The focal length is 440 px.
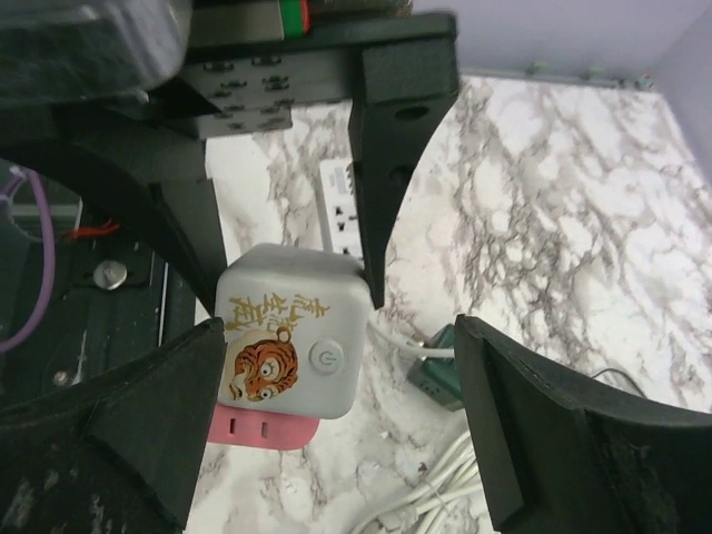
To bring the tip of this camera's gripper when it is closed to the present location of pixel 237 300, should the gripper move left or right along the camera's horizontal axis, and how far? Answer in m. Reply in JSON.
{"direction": "left", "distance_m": 0.039}

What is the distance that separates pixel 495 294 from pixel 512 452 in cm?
41.8

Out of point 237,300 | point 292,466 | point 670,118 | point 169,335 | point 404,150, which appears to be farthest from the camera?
point 670,118

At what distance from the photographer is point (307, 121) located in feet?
1.809

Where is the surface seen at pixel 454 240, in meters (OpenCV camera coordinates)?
(0.112, -0.034, 0.515)

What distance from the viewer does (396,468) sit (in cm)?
39.9

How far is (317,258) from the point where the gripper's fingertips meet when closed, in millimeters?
45

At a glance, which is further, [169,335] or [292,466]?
[169,335]

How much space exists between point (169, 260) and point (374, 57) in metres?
0.100

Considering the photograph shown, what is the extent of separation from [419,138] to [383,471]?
356 millimetres

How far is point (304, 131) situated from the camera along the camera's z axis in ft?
1.782

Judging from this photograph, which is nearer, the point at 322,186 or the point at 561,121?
the point at 322,186

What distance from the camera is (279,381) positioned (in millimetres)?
165

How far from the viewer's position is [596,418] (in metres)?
0.062

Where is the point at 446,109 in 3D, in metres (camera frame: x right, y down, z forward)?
(0.020, -0.037, 0.101)

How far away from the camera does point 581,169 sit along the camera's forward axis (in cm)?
60.1

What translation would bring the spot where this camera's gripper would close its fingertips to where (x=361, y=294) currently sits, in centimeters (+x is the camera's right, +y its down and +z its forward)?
(0.6, -1.1, 1.2)

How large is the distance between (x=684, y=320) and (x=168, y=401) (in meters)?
0.613

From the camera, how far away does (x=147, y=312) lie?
42.0cm

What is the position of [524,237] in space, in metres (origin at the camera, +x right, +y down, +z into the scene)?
(0.203, -0.040, 0.536)

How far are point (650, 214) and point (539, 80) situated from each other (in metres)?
0.269

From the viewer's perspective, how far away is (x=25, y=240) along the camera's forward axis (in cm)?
42.2

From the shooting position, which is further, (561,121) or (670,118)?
(670,118)

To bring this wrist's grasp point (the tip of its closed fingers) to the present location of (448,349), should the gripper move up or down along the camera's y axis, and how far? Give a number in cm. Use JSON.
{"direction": "down", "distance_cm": 5.0}

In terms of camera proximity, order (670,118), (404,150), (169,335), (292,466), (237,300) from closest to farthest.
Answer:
1. (404,150)
2. (237,300)
3. (292,466)
4. (169,335)
5. (670,118)

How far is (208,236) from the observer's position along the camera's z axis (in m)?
0.169

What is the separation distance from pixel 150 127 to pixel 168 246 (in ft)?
0.124
